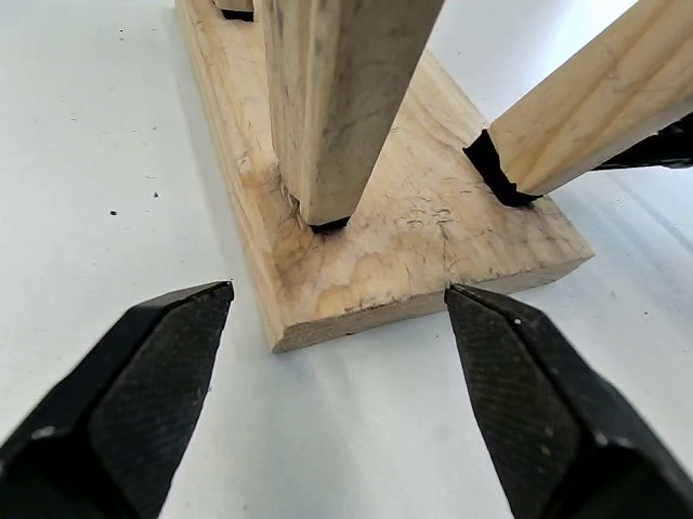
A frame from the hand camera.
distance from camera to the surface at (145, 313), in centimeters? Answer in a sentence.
The z-distance from the camera to the surface at (145, 313) is 6.9 cm.

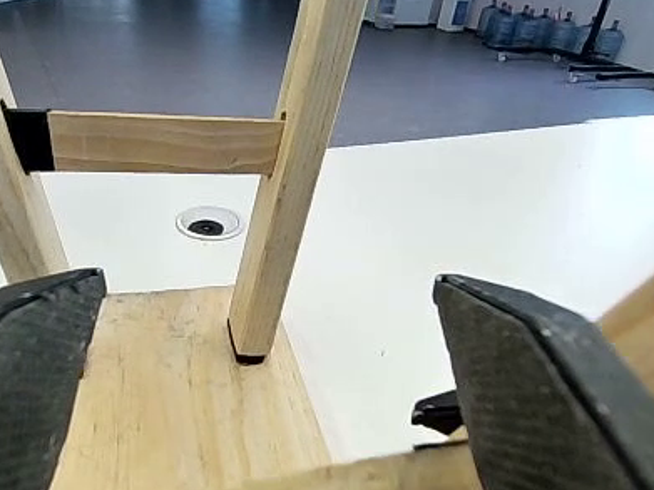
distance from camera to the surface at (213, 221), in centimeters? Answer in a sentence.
The z-distance from the camera to the surface at (213, 221) is 41.1 cm.

